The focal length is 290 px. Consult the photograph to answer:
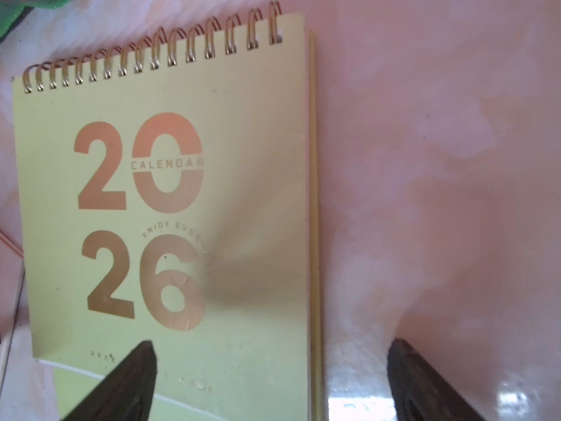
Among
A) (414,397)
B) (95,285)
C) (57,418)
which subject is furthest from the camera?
(57,418)

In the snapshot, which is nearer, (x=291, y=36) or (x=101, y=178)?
(x=291, y=36)

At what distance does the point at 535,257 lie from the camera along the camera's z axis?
0.087 meters

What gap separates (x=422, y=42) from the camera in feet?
0.294

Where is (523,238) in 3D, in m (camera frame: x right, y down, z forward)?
(0.070, 0.007, 0.088)

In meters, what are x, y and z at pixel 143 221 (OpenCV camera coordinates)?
(-0.059, 0.004, 0.123)

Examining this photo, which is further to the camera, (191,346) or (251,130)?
(191,346)

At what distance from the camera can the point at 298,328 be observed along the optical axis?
0.108 metres

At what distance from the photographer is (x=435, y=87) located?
0.295ft

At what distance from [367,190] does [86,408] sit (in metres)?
0.096

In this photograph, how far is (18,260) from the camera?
171 millimetres

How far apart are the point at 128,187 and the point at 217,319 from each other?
65mm

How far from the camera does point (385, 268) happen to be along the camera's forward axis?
0.333 ft

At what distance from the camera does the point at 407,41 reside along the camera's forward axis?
0.298 ft

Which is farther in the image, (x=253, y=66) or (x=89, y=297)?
(x=89, y=297)

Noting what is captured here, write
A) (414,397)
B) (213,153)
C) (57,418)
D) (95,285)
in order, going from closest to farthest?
(414,397), (213,153), (95,285), (57,418)

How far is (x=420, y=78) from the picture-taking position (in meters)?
0.091

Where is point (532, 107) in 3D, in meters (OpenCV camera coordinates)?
(0.070, -0.027, 0.083)

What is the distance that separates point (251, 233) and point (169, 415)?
0.099m

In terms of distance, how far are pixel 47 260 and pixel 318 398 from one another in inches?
5.84

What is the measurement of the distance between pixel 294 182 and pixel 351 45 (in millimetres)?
47

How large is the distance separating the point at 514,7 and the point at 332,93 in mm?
53

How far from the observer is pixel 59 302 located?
0.150m
